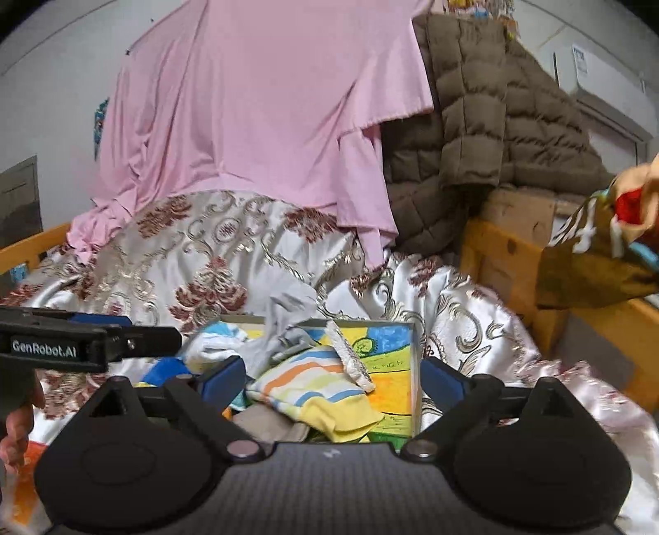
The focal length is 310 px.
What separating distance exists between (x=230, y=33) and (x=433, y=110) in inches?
32.76

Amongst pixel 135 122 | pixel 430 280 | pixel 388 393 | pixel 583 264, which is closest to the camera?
pixel 583 264

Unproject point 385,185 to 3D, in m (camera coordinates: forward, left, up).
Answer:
(0.673, -0.120, 0.232)

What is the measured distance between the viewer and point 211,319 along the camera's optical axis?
54.5cm

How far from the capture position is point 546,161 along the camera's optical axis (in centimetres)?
50.1

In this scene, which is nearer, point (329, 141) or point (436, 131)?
point (436, 131)

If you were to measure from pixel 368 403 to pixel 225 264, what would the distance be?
0.401 meters

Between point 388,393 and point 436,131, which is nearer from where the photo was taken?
point 388,393

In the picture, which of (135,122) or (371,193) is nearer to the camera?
(371,193)

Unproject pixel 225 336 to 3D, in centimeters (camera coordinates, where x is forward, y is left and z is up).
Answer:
(37.7, 14.0, -6.6)

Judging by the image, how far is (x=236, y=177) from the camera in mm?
773

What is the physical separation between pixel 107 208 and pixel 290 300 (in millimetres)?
869

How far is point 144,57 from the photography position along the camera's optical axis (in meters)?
0.781

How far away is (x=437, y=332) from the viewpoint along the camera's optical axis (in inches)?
14.97

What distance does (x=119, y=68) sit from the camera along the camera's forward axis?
0.788 metres

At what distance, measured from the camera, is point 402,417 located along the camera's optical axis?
1.042 ft

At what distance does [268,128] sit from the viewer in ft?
2.954

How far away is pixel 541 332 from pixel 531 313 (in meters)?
0.034

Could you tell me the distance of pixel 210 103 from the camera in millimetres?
850

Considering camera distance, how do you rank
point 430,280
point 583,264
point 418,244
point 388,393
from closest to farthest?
point 583,264 → point 388,393 → point 430,280 → point 418,244

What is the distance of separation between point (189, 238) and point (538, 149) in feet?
2.597

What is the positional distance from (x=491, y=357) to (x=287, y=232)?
0.462 m

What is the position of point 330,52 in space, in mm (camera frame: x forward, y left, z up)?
(825, 9, 804)
